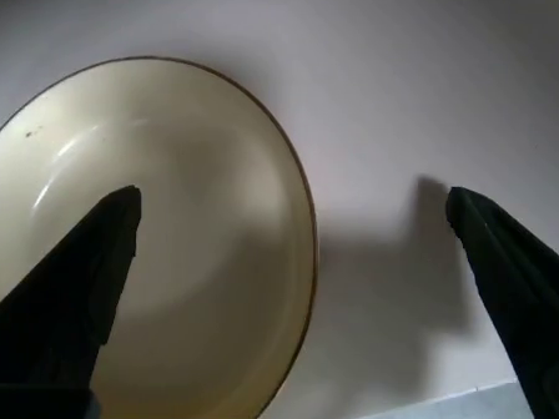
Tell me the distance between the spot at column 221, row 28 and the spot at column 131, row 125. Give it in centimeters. ~6.9 centimeters
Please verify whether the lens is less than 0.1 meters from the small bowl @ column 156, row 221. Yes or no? No
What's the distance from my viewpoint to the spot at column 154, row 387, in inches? ~6.4 inches
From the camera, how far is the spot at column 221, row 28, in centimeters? ~20.4 centimeters
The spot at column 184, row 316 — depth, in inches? ~6.7 inches
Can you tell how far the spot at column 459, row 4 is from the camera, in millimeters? ~175 millimeters
